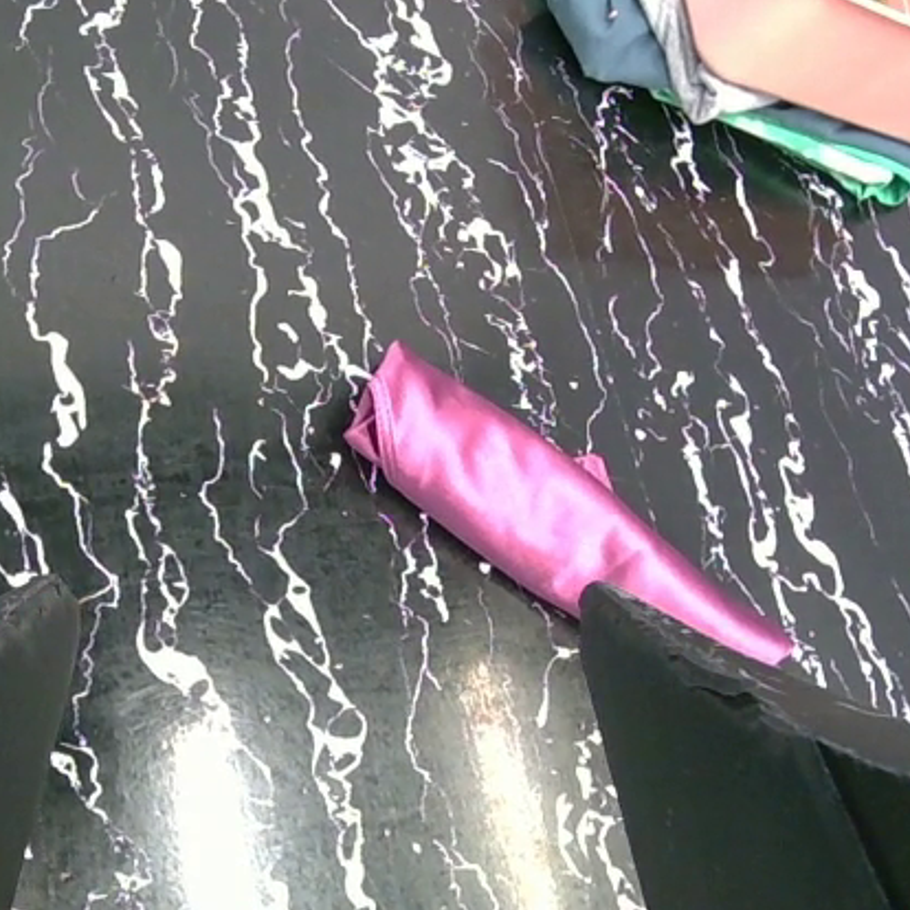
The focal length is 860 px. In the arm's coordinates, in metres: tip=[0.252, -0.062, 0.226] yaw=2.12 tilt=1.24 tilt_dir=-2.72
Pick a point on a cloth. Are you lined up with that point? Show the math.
Cloth: pixel (533, 511)
Spot straight below the gripper: (137, 707)
Gap right in the picture ≈ 0.167 m
Gap up in the picture ≈ 0.093 m
Picture right, in the arm's axes = (cos(yaw), sin(yaw)) = (cos(2.12), sin(2.12)) = (-0.522, 0.853)
Picture up, in the arm's axes = (-sin(yaw), cos(yaw)) = (-0.853, -0.522)
Move = gap right × picture right + gap up × picture up = 0.167 × (-0.522, 0.853) + 0.093 × (-0.853, -0.522) = (-0.167, 0.094) m
New position = tip + move = (0.252, -0.062) + (-0.167, 0.094) = (0.085, 0.032) m
Length of the move = √((-0.167)² + 0.094²) = 0.192 m
Lined up (within 0.02 m)? 0.192 ≥ 0.02, so no
